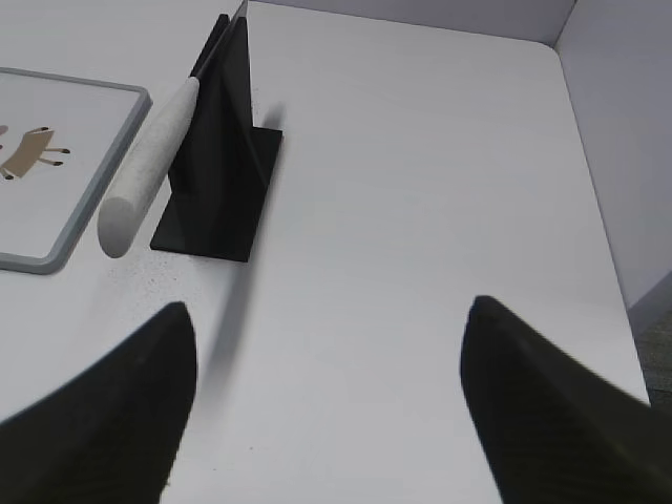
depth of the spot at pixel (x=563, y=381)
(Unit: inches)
Depth: 3.3 in.
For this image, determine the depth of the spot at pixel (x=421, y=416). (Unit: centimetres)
Roughly 34.5 cm.
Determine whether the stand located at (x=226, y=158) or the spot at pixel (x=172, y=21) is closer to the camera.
The closer one is the stand located at (x=226, y=158).
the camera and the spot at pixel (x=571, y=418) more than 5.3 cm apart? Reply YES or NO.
YES
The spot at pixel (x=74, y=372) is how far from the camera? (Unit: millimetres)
Maybe 344 mm.
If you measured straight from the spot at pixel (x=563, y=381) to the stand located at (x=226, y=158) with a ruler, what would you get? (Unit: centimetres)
Estimated: 35.6 cm.
